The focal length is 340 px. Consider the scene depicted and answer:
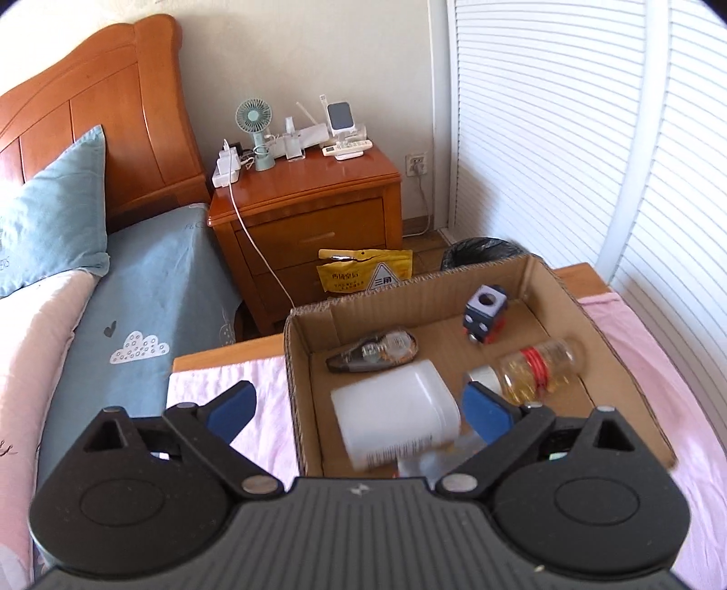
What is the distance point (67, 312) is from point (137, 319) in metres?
0.191

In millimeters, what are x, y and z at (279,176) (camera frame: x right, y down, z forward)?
(-204, -332, 821)

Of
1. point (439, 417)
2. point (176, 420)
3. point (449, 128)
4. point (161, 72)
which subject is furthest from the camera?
point (449, 128)

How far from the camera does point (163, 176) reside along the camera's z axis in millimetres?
779

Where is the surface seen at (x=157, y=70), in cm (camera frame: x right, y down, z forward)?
(-52.7, -61.8, 61.1)

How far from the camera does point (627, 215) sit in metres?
0.442

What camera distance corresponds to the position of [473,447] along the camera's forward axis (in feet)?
0.675

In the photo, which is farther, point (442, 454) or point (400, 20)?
point (400, 20)

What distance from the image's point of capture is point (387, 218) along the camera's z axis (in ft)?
2.800

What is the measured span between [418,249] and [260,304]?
693 mm

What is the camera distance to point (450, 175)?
120.5cm

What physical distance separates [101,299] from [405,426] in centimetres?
71.3

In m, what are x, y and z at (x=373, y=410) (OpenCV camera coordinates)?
(0.011, 0.074, 0.230)

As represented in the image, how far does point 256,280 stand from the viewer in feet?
2.885

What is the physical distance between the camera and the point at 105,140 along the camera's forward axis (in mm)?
663

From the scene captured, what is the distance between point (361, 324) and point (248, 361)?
0.428 feet

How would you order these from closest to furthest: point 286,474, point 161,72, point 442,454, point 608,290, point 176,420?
point 176,420
point 442,454
point 286,474
point 608,290
point 161,72

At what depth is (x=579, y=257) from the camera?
65.9 cm

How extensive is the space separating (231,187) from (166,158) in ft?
0.696

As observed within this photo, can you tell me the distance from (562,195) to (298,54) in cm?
84.6

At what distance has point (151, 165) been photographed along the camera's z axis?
2.451ft

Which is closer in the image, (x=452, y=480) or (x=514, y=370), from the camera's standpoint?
(x=452, y=480)

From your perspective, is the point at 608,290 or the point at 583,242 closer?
the point at 608,290
